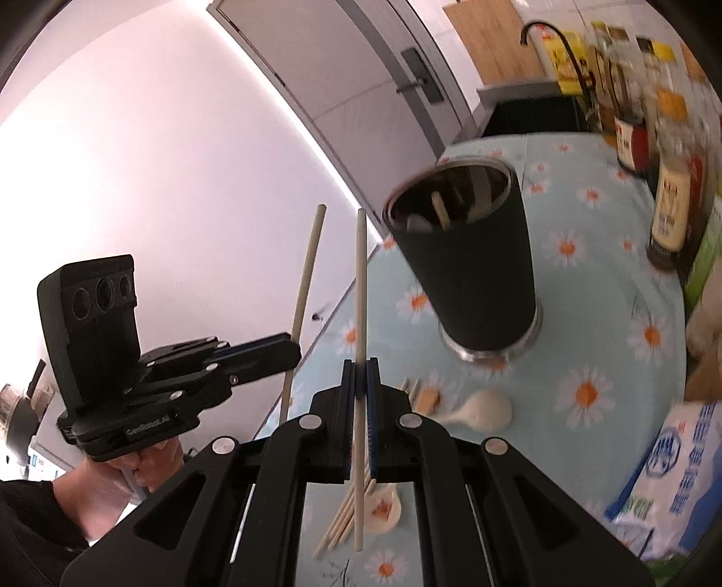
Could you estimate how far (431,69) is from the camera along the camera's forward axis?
80.9 cm

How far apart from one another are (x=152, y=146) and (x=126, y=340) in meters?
1.36

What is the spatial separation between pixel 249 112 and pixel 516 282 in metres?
1.60

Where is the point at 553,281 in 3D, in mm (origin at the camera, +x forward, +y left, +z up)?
(257, -222, 21)

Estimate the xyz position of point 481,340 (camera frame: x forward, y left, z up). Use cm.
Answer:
(23.6, -11.4, -3.7)

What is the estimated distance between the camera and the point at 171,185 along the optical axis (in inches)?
40.44

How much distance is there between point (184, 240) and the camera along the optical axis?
1.14m

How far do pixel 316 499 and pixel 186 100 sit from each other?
1.65 meters

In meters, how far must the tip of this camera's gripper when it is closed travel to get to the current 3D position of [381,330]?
0.23

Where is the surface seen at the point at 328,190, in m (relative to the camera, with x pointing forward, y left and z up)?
(1.653, 0.187, 0.687)

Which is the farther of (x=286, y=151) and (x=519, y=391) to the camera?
(x=286, y=151)

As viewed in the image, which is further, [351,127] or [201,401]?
[351,127]

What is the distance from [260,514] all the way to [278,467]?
1.6cm

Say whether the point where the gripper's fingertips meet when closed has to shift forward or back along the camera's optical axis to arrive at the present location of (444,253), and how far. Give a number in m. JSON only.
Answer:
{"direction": "forward", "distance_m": 0.039}

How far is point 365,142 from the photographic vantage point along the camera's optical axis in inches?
52.73

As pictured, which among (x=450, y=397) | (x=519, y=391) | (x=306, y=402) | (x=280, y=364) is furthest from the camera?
(x=306, y=402)

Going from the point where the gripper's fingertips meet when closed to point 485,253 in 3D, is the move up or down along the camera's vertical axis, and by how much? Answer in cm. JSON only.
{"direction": "up", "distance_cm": 6.6}

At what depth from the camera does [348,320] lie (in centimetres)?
40.1

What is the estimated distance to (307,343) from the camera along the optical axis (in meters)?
1.72

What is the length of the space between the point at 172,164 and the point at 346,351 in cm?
130.7

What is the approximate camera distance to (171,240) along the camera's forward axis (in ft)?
3.57

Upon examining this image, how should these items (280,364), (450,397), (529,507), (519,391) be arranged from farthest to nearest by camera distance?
(450,397) → (519,391) → (280,364) → (529,507)

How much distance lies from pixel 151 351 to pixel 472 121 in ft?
3.11

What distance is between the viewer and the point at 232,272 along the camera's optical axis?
133.9cm

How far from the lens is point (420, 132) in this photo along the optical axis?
112.6 cm

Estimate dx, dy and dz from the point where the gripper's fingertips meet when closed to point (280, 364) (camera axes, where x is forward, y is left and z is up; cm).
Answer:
(1.6, 4.4, 0.1)

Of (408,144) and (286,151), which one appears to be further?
(286,151)
